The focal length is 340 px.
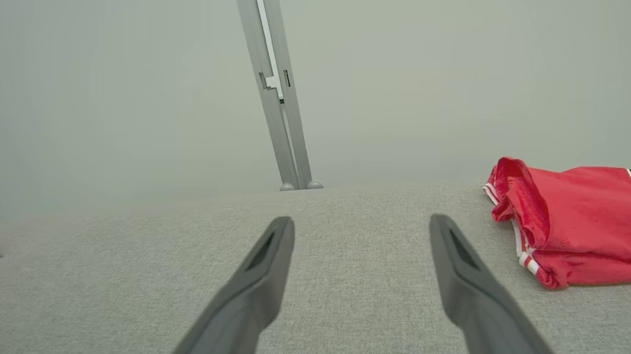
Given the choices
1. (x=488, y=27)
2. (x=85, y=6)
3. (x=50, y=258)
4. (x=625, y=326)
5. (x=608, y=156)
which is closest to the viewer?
(x=625, y=326)

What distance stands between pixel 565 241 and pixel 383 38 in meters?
0.55

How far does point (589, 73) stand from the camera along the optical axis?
634 mm

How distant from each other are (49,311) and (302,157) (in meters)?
0.56

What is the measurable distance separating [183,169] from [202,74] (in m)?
0.24

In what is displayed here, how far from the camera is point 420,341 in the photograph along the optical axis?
22.4 cm

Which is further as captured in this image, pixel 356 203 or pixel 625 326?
pixel 356 203

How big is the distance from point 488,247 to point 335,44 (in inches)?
20.97

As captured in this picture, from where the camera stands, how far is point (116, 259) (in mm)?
391

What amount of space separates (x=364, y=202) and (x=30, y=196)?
1.01 m

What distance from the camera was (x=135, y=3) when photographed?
0.73 meters

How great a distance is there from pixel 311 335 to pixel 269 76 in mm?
612

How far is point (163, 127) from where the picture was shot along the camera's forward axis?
83.8cm

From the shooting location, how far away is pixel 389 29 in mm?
670

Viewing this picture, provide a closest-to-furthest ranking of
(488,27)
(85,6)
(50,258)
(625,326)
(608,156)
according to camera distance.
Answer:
(625,326)
(50,258)
(488,27)
(608,156)
(85,6)

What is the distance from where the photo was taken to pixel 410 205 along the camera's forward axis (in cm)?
40.2

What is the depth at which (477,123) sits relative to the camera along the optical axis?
2.335 feet

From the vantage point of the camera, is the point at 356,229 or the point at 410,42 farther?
the point at 410,42

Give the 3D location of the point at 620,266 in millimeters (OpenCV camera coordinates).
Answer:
(240, 70, 237)

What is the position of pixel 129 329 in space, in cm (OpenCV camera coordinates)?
(-15.4, 12.7, 28.6)

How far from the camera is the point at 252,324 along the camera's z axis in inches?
3.09

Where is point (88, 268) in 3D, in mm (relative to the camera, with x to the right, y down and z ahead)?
(-248, 100, 384)

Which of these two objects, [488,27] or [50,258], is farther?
[488,27]
